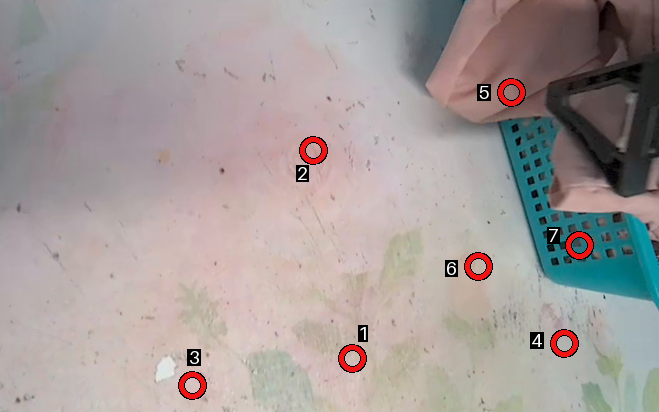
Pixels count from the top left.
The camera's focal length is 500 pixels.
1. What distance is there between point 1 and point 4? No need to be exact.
roughly 213 millimeters
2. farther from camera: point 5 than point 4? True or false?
false
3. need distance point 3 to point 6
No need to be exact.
roughly 229 millimeters
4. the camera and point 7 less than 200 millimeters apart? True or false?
false
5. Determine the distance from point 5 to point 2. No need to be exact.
roughly 147 millimeters
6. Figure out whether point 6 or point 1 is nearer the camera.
point 1
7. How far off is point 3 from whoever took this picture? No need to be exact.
roughly 266 millimeters
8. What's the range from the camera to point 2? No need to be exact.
roughly 335 millimeters
